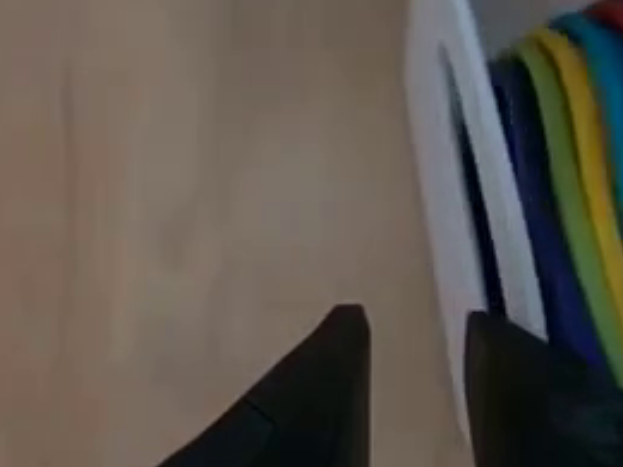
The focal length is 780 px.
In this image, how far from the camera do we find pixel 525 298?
0.102 meters

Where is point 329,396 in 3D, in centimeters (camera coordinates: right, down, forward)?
(0.2, 1.6, 7.7)

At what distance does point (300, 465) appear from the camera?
0.206 feet

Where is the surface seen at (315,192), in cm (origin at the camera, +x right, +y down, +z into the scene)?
(0.1, -0.9, 18.0)

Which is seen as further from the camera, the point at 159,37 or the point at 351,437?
the point at 159,37

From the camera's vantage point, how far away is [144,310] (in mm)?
178

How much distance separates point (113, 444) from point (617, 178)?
0.405ft

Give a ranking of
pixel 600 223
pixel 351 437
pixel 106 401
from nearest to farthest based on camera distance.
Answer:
pixel 351 437 → pixel 600 223 → pixel 106 401

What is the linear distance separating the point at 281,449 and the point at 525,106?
69 millimetres

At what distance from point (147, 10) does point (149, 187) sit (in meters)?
0.042

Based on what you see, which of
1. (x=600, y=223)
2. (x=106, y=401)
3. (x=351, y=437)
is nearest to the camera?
(x=351, y=437)

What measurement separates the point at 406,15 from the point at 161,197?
2.83 inches

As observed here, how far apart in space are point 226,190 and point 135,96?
0.031m

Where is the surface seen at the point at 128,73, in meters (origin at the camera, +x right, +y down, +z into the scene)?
(-0.042, -0.037, 0.183)

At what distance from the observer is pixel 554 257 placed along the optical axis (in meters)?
0.105

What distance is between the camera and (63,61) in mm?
183

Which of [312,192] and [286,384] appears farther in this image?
[312,192]

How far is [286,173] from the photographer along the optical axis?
0.592 feet

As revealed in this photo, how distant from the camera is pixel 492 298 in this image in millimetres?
117

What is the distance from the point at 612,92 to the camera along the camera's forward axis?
0.107m

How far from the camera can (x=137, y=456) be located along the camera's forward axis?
0.175 metres

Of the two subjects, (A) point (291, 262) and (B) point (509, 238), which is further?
(A) point (291, 262)
